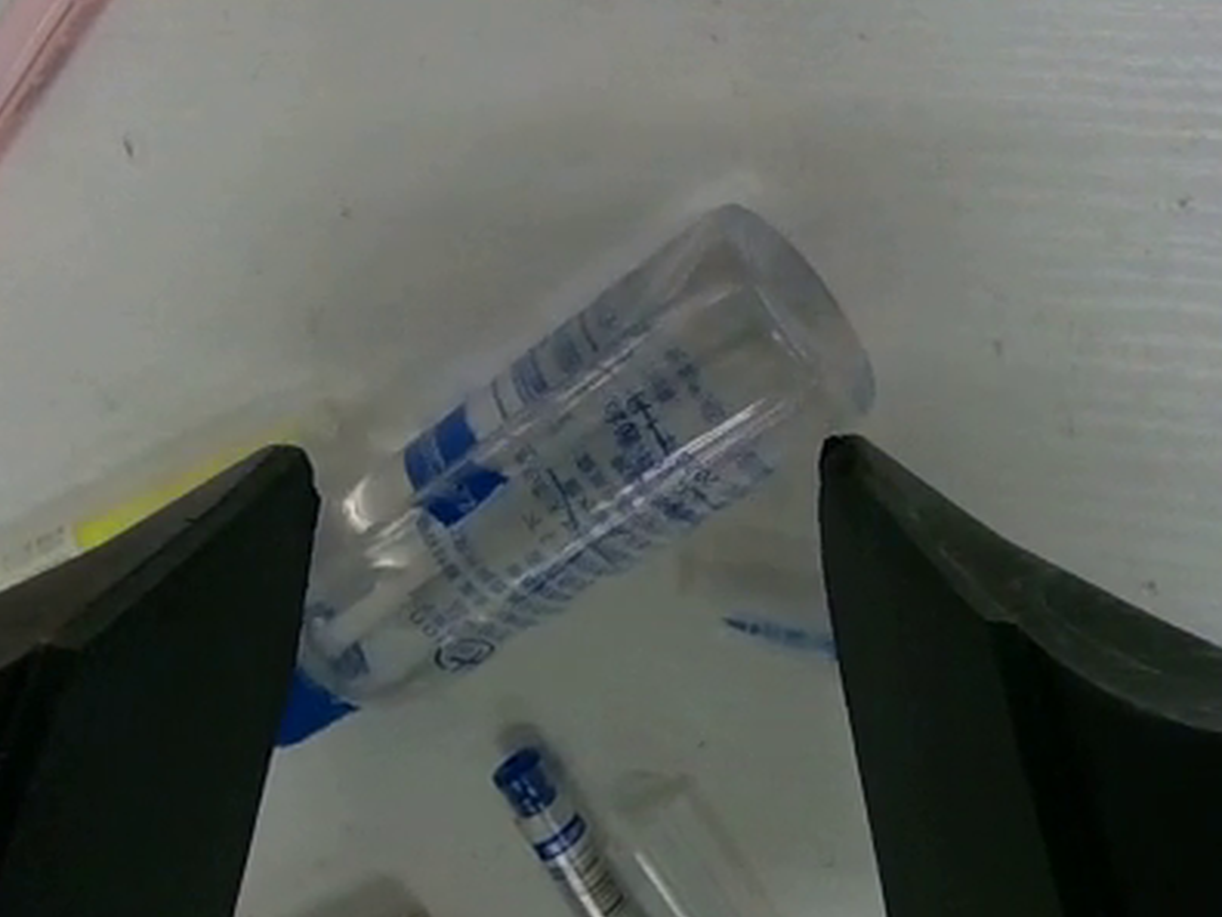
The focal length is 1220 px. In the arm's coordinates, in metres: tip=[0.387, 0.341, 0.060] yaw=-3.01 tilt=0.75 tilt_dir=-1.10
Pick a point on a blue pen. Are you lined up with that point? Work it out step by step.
Blue pen: at (556, 832)
Spot straight below the gripper: (584, 449)
Gap right in the picture: about -0.014 m
Gap up in the picture: about -0.072 m
Picture right, in the arm's axes = (cos(yaw), sin(yaw)) = (cos(-3.01), sin(-3.01)) = (-0.991, -0.131)
Picture up, in the arm's axes = (-sin(yaw), cos(yaw)) = (0.131, -0.991)
Move = gap right * picture right + gap up * picture up = -0.014 * (-0.991, -0.131) + (-0.072) * (0.131, -0.991) = (0.004, 0.073) m
New position = tip + move = (0.387, 0.341) + (0.004, 0.073) = (0.391, 0.414) m
Distance to move = sqrt(0.004^2 + 0.073^2) = 0.073 m
Lined up (within 0.02 m)? 0.073 >= 0.02, so no
